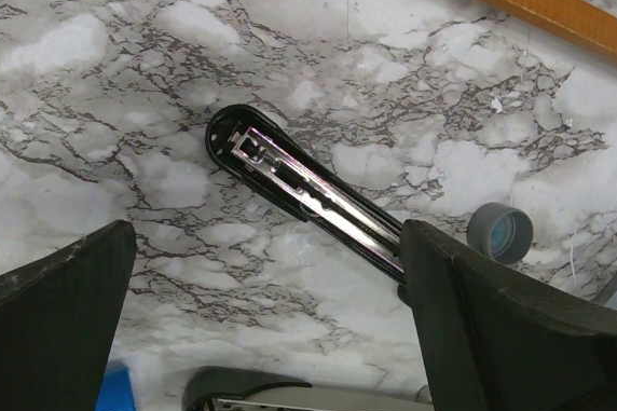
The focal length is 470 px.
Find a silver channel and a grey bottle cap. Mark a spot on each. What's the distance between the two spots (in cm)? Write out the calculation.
Silver channel: at (273, 158), depth ~ 20.1 cm
Grey bottle cap: at (498, 233), depth ~ 25.3 cm
Gap across the image ~ 12.7 cm
Depth gap = 25.3 - 20.1 = 5.2 cm
Total distance = sqrt(gap across the image**2 + depth gap**2) = sqrt(12.7**2 + 5.2**2) = 13.7 cm
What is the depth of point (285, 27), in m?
0.21
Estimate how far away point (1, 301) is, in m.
0.08
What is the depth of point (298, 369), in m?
0.24
